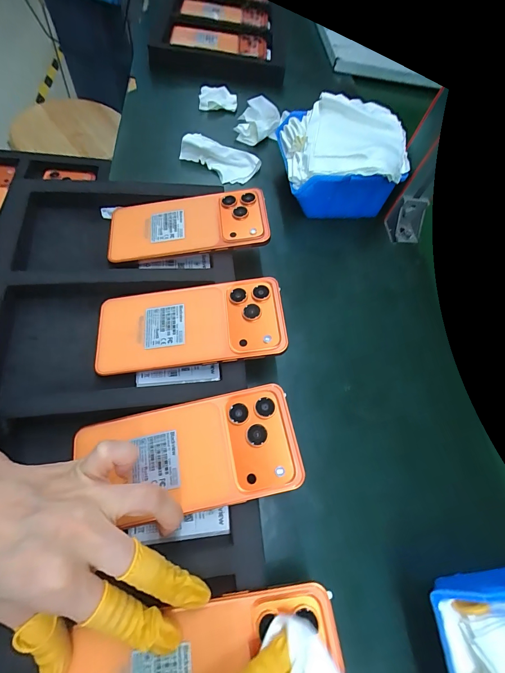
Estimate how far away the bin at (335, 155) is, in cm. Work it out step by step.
Edge pixels: (281, 153), (408, 153)
Physical size across the line of sight: about 16.1 cm
Apparent size = 408 - 281 = 127 px
Focal length: about 310 px
Depth = focal length * physical size / apparent size = 310 * 16.1 / 127 = 39.3 cm
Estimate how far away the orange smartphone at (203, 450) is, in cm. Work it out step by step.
Edge pixels: (73, 457), (288, 409)
Physical size across the line of sight: about 16.2 cm
Apparent size = sqrt((288 - 73)^2 + (457 - 409)^2) = 220 px
Depth = focal length * physical size / apparent size = 310 * 16.2 / 220 = 22.8 cm
